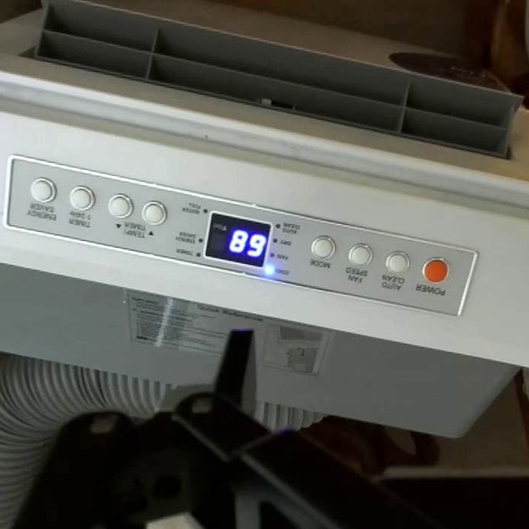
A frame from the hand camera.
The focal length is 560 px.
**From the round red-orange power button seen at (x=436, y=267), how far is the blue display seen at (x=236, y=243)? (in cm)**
Estimated: 13.5 cm.

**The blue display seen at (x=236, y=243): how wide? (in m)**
0.039 m

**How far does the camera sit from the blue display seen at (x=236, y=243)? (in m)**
Approximately 0.372 m.

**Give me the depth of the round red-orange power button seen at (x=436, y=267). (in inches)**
I'd estimate 14.7 in.

